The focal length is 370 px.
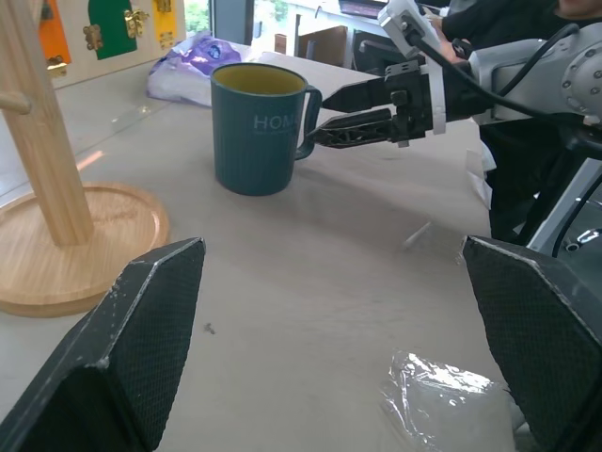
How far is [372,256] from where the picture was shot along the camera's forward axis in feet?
0.91

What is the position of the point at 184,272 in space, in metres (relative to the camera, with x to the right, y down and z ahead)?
(-0.027, 0.010, 0.085)

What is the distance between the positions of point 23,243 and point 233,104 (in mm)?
160

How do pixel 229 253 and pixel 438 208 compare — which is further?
pixel 438 208

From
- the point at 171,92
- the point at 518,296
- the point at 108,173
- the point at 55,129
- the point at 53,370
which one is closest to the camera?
the point at 53,370

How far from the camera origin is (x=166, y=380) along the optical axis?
7.2cm

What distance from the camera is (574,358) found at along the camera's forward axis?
2.38 inches

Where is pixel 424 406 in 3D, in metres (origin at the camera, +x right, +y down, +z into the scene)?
(0.064, 0.093, 0.190)

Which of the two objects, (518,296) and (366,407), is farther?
(366,407)

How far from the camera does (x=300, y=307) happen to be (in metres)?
0.23

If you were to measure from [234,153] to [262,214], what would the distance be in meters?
0.05

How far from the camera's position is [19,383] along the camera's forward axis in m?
0.17

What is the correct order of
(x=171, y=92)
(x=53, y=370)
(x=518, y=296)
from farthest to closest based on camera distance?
1. (x=171, y=92)
2. (x=518, y=296)
3. (x=53, y=370)

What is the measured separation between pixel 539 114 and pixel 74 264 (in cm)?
32.5

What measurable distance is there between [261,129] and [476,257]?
204 millimetres

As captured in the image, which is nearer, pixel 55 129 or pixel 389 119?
pixel 55 129

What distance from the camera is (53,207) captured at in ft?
0.69

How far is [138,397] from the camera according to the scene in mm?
62

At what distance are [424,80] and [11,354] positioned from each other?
29.4cm

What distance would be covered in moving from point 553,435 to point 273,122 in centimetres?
24.1

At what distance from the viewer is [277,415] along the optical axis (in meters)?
0.18

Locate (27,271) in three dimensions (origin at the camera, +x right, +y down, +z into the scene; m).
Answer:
(-0.156, 0.025, 0.209)

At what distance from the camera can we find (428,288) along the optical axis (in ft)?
0.84
